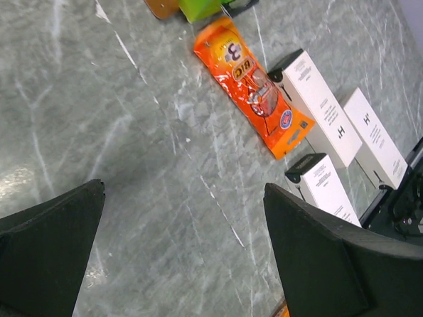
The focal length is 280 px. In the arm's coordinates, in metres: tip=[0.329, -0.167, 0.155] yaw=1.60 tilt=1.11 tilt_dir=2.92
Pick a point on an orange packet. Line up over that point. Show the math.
Orange packet: pixel (256, 97)
Going straight down, the gripper lands at: (125, 193)
Error right in the image ≈ 0.147 m
Error up in the image ≈ 0.119 m
Image right, in the arm's axes = (cos(yaw), sin(yaw)) = (cos(1.60), sin(1.60)) = (-0.029, 1.000)
Image up, in the arm's axes = (-sin(yaw), cos(yaw)) = (-1.000, -0.029)
Move = error right · image right + error up · image up = 0.147 · (-0.029, 1.000) + 0.119 · (-1.000, -0.029) = (-0.123, 0.144) m
New position = tip + move = (0.329, -0.167) + (-0.123, 0.144) = (0.206, -0.023) m
Distance to move = √((-0.123)² + 0.144²) = 0.189 m
Lined up already (within 0.02 m)? 0.189 ≥ 0.02, so no
